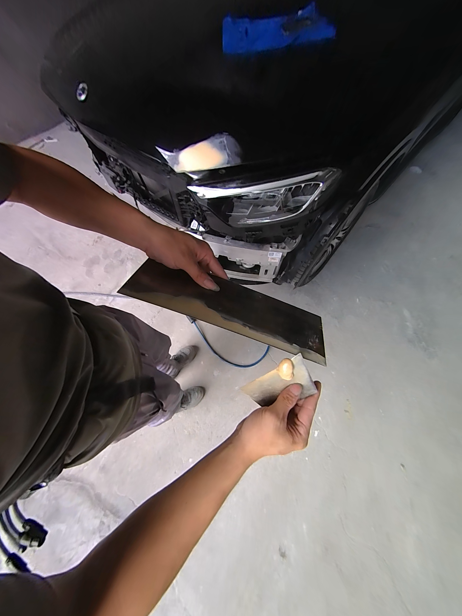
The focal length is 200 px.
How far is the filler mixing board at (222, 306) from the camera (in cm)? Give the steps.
Edge pixels: (134, 272), (323, 340)
True span ≈ 32.0 cm
Span in pixels = √((323 − 134)² + (340 − 272)²) = 201 px
Depth = focal length × true span ÷ span in pixels = 200 × 32.0 ÷ 201 = 31.8 cm
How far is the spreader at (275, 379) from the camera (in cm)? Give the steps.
Edge pixels: (242, 392), (305, 364)
True span ≈ 10.6 cm
Span in pixels = √((305 − 242)² + (392 − 364)²) = 69 px
Depth = focal length × true span ÷ span in pixels = 200 × 10.6 ÷ 69 = 30.7 cm
